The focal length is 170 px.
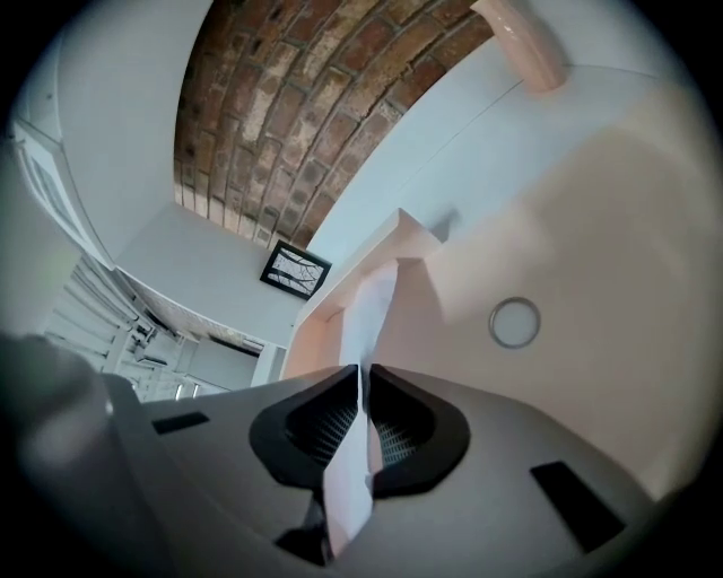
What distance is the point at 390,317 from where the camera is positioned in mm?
171

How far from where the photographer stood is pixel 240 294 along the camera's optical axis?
35.5cm

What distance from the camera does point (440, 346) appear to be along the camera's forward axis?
11.3 cm

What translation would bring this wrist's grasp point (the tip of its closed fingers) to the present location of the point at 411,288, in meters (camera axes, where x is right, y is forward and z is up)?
(0.056, 0.055, 0.048)

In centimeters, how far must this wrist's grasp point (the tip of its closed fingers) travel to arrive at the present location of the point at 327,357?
11.7

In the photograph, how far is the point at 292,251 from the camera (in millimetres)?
416

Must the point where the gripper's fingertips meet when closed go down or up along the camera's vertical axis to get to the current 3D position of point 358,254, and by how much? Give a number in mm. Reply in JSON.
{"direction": "up", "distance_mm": 79}

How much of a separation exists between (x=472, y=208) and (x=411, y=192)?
13.7 cm

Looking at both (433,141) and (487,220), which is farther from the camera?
(433,141)

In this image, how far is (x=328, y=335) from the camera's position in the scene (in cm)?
23.0

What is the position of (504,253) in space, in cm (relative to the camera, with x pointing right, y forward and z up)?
(9.9, 9.7, 2.1)

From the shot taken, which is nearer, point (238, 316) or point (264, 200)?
point (238, 316)

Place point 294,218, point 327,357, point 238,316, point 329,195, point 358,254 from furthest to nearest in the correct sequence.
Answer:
point 294,218, point 329,195, point 238,316, point 327,357, point 358,254

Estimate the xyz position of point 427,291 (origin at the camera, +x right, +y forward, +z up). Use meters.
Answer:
(0.058, 0.144, -0.007)

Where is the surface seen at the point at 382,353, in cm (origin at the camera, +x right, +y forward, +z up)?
(2.0, 15.8, -6.8)

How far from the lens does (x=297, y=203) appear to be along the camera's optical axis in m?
0.42

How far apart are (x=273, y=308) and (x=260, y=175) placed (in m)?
0.34

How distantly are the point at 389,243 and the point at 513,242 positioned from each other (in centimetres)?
9.3

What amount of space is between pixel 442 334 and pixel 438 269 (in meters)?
0.06

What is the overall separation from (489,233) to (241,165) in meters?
0.52

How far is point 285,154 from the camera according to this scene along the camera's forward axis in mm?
313

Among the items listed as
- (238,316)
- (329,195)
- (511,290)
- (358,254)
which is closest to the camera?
(511,290)

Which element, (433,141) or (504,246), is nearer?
(504,246)

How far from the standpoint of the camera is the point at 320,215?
0.44m

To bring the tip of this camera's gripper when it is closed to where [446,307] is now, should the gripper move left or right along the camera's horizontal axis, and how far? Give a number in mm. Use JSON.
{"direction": "right", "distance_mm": 72}

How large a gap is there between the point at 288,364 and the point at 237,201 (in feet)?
1.59

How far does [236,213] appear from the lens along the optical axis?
43.8 cm
